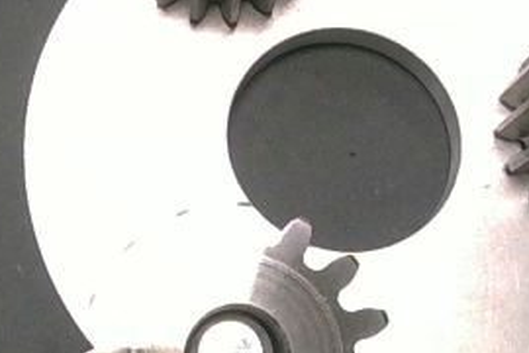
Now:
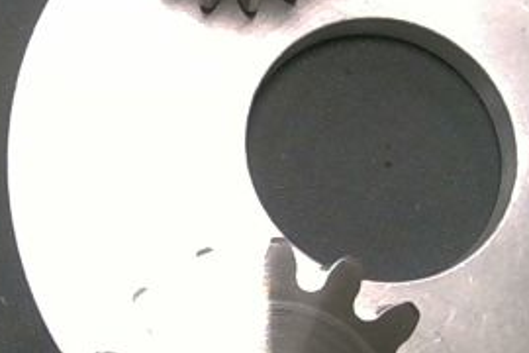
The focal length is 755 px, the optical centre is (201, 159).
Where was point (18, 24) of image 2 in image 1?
[34, 34]
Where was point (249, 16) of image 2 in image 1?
[231, 27]
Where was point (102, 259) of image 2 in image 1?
[104, 232]
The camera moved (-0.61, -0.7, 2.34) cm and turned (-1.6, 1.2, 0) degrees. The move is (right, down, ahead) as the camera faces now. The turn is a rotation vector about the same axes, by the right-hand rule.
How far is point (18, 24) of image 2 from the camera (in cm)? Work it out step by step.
Match in image 1: (34, 34)
Lens distortion: small
Corrected for the turn = (34, 34) rotated by (1.6, -1.2, 0) degrees = (16, 12)
Shift in y = 12 − 24 = -12 px
Pixels from centre = 12 − 159 = -147 px
Depth = (focal length × move down − pixels from centre × move ahead) ÷ shift = (755 × (-0.7) − (-147) × 2.34) ÷ (-12) = (-528.5 − (-343.98)) ÷ (-12) = -184.52 ÷ (-12) = 15.4 cm
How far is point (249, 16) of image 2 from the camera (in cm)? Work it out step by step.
Match in image 1: (231, 27)
Lens distortion: small
Corrected for the turn = (231, 27) rotated by (1.6, -1.2, 0) degrees = (215, 5)
Shift in x = 215 − 249 = -34 px
Pixels from centre = 215 − 201 = 14 px
Depth = (focal length × move right − pixels from centre × move ahead) ÷ shift = (755 × (-0.61) − 14 × 2.34) ÷ (-34) = (-460.55 − 32.76) ÷ (-34) = -493.31 ÷ (-34) = 14.5 cm
